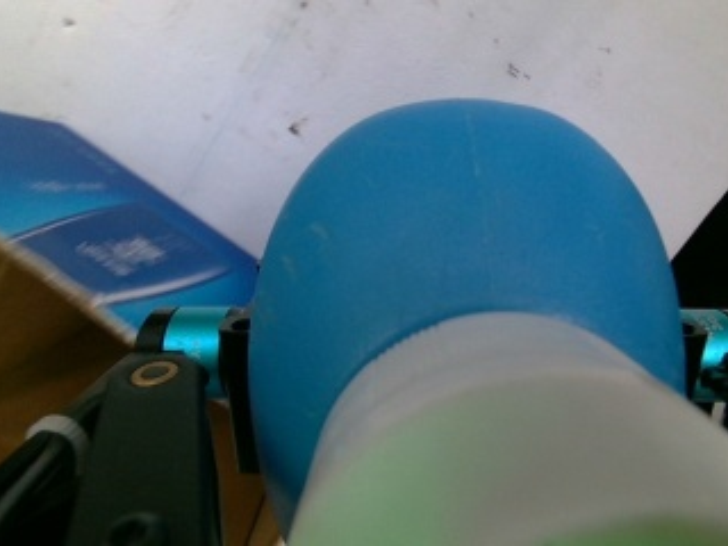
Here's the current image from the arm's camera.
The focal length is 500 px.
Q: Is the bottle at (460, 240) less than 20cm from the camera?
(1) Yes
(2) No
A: 1
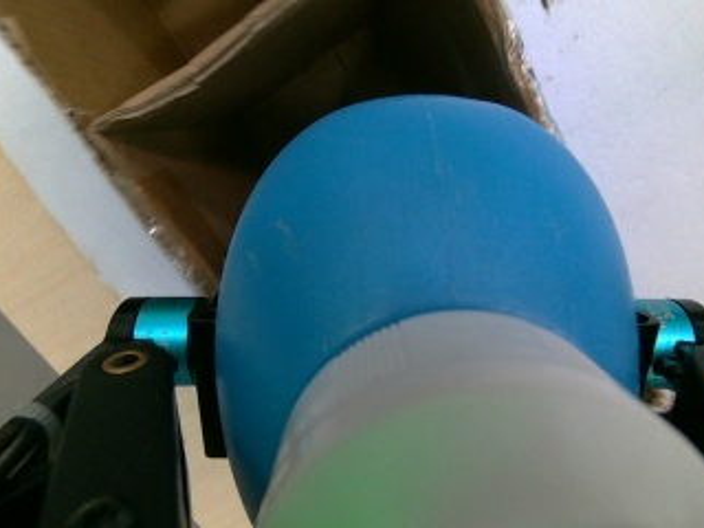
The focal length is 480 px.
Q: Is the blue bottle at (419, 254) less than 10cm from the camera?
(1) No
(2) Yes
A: 2
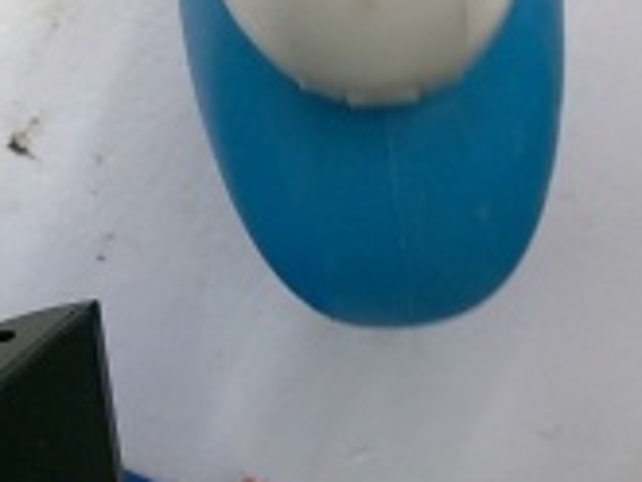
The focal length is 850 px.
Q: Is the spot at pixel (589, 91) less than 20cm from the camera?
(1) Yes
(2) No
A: 2
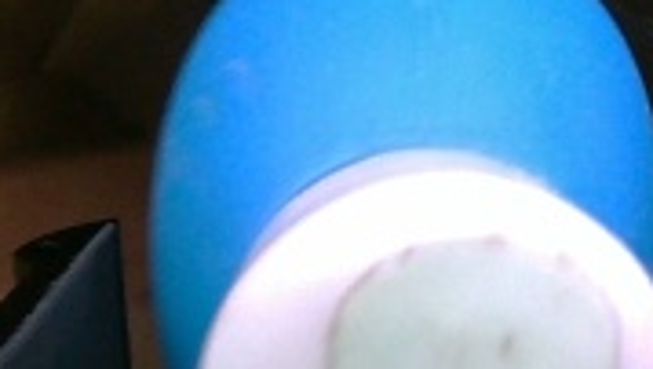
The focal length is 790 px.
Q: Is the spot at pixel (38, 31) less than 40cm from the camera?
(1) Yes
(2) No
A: 1
